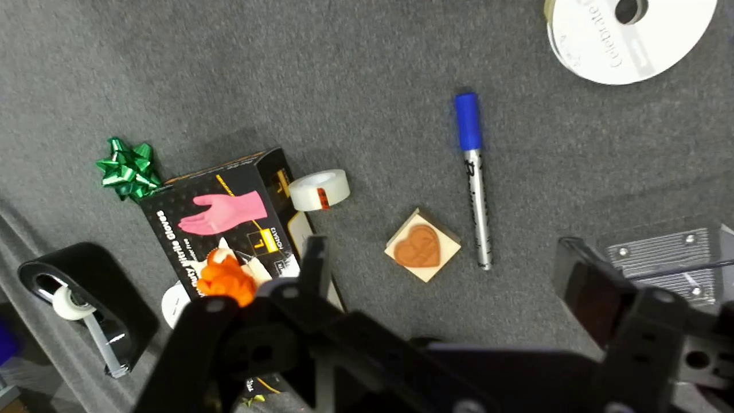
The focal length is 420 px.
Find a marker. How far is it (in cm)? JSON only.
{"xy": [465, 101], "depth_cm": 34.0}
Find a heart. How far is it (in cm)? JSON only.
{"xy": [419, 248], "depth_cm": 39.7}
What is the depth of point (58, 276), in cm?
45.1
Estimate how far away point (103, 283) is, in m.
0.48
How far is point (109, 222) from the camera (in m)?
0.49
